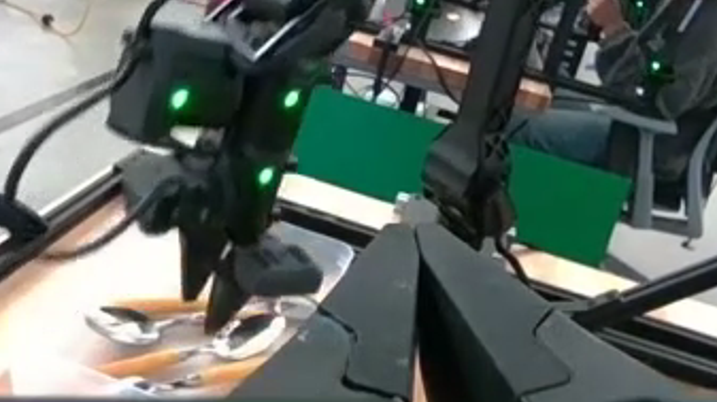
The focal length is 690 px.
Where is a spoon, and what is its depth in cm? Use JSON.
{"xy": [247, 337], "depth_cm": 57.6}
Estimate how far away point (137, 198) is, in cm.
45.5
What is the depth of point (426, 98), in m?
1.776
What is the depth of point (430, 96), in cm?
177.7
